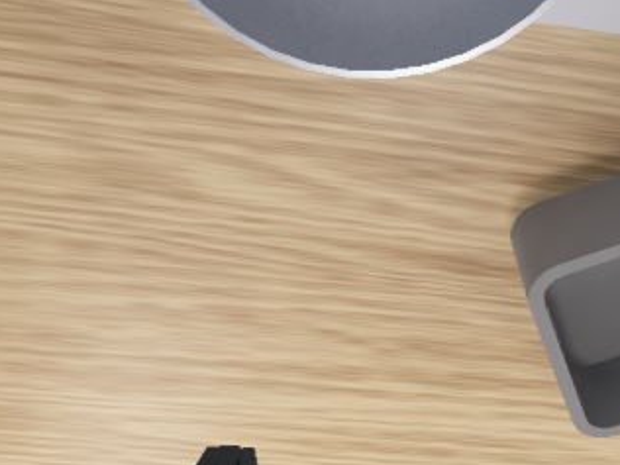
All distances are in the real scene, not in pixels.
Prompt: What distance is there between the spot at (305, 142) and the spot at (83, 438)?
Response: roughly 23.2 cm

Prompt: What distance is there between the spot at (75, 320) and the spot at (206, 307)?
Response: roughly 6.9 cm

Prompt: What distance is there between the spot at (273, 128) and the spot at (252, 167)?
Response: roughly 2.4 cm

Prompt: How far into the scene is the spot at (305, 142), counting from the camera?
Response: 50.6 cm from the camera.

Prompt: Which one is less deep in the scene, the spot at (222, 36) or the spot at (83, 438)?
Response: The nearer one is the spot at (222, 36).

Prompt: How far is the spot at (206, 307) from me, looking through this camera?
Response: Around 56.2 cm.

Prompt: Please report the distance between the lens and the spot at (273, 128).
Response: 50.2 cm or so.

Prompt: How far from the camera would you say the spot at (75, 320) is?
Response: The depth is 56.6 cm.

